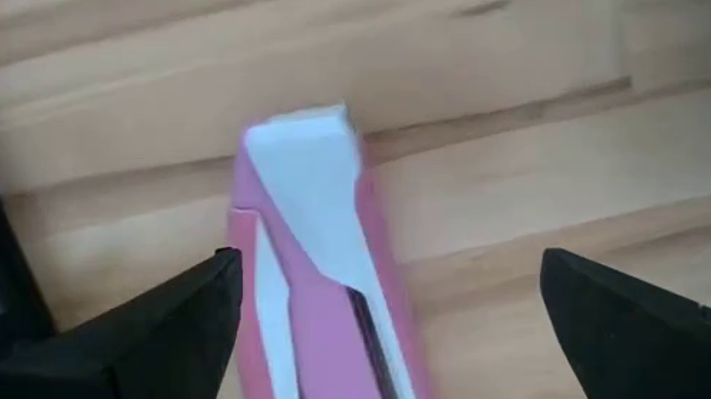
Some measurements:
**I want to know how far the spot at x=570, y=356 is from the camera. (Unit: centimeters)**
~9.7 cm

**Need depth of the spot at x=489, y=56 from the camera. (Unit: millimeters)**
~167 mm

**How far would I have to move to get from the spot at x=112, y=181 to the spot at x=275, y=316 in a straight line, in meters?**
~0.085 m

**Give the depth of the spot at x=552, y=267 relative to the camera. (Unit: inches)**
~4.1 in

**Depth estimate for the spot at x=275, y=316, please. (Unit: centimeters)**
~16.0 cm

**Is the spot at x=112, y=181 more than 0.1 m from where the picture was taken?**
Yes

